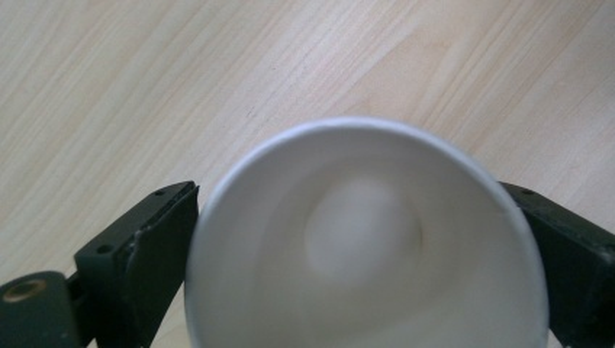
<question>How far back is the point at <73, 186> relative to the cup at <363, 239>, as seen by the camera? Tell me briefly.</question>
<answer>About 71mm.</answer>
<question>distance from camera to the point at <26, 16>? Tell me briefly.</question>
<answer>Roughly 187mm.</answer>
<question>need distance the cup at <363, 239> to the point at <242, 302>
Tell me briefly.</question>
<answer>roughly 49mm</answer>
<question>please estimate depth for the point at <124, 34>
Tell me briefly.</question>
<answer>184mm or so.</answer>
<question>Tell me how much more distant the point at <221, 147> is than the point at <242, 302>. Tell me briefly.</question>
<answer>Something like 92mm.</answer>
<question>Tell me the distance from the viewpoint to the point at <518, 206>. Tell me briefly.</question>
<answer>71mm or so.</answer>
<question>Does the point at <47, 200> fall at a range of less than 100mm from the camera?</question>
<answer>nope</answer>
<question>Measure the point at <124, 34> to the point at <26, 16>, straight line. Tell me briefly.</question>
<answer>Close to 60mm.</answer>
